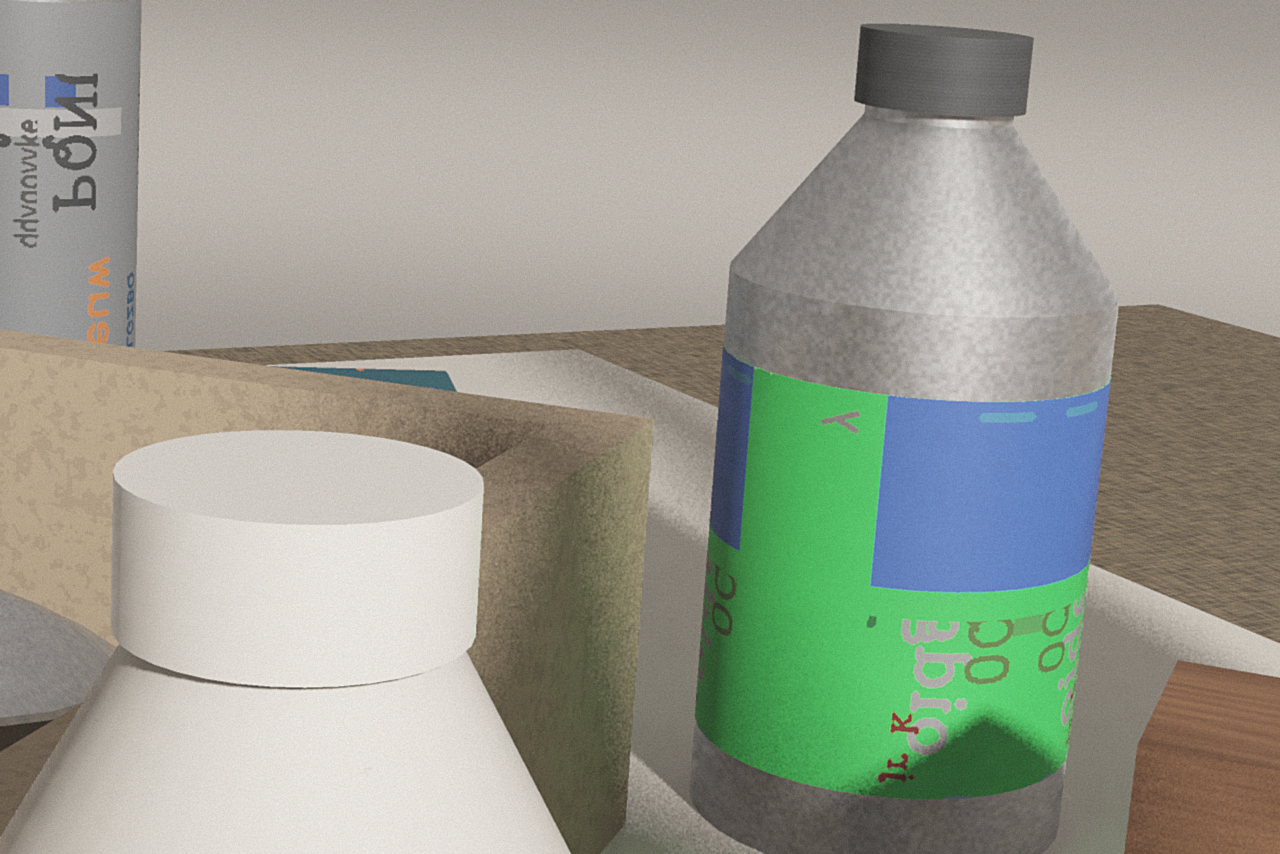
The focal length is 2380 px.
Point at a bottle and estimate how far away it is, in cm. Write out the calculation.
Pixel: (905, 478)
Edge pixels: (717, 428), (1100, 460)
Size in the image = sqrt((1100 - 717)^2 + (460 - 428)^2) = 384 px
True size: about 6.7 cm
Depth = focal length * true size / size in the image = 2380 * 6.7 / 384 = 41.5 cm
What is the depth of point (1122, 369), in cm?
550.9
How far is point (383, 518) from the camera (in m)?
0.184
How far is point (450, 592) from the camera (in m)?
0.190
